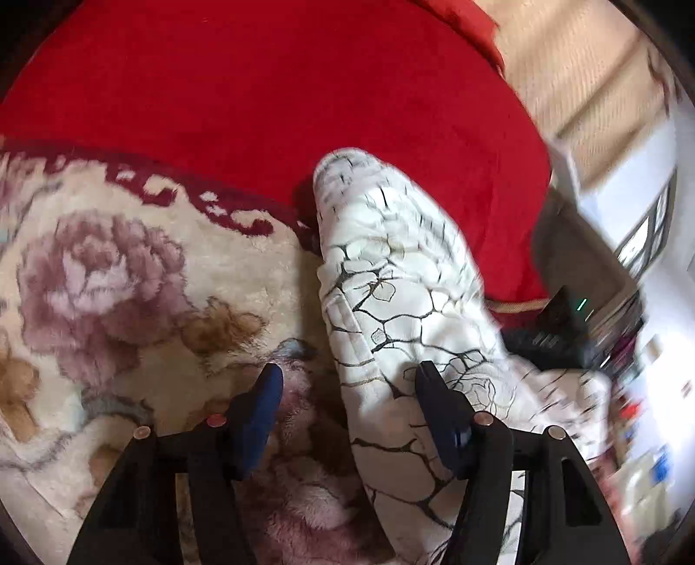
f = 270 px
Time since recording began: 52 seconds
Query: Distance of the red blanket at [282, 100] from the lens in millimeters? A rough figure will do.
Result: Measured from the camera, the red blanket at [282, 100] is 271 millimetres away.
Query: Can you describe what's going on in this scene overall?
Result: A two-fingered black gripper is reaching towards a crumpled white cloth with a dark, crackle-like pattern. The cloth lies on a plush cream blanket with large flowers, next to a bright red area of fabric. The room behind is tilted and blurry, with a tan curtain-like surface and pale walls.
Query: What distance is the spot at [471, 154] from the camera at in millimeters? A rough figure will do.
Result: From the viewpoint of this photo, the spot at [471, 154] is 406 millimetres away.
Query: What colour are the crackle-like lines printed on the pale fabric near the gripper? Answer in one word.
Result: Black
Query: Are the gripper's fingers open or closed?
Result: The gripper's fingers are open, with a wide gap between them.
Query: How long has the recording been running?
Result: The recording has been running for 52 seconds.
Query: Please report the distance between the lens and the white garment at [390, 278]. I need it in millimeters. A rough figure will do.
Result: The camera is separated from the white garment at [390, 278] by 155 millimetres.
